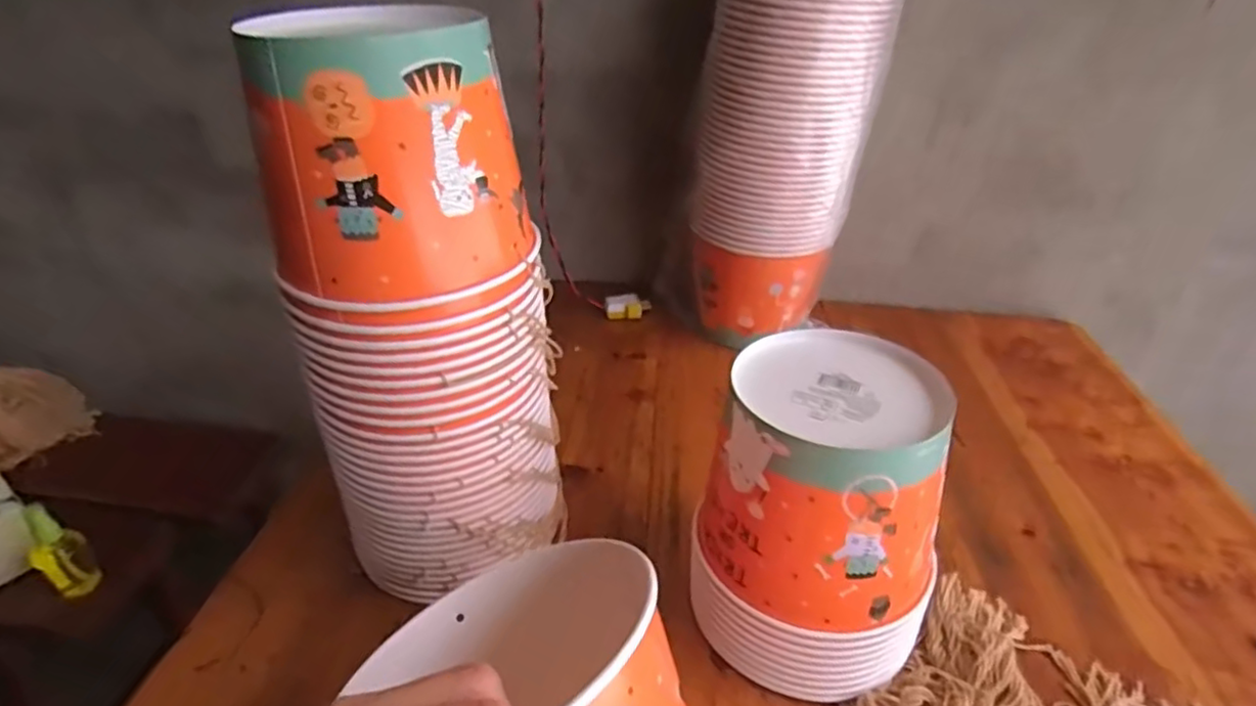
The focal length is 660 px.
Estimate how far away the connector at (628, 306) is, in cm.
86.7
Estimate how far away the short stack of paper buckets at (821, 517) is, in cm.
44.7
